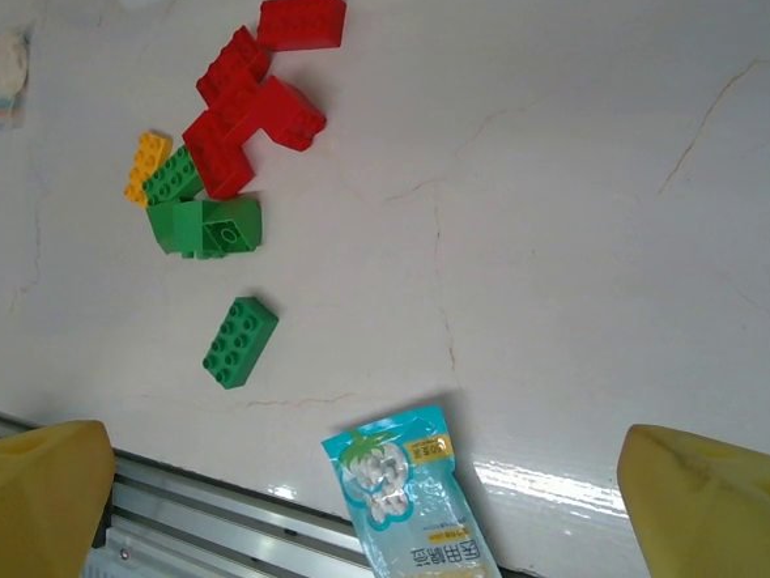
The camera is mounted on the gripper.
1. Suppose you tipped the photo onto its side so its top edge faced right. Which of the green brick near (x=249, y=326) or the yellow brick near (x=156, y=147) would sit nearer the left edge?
The green brick.
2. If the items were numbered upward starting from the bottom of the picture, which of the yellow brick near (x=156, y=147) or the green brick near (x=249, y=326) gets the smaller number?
The green brick.
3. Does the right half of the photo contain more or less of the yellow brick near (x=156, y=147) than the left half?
Less.
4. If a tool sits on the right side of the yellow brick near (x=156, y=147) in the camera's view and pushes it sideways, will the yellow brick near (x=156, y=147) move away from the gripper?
Yes.
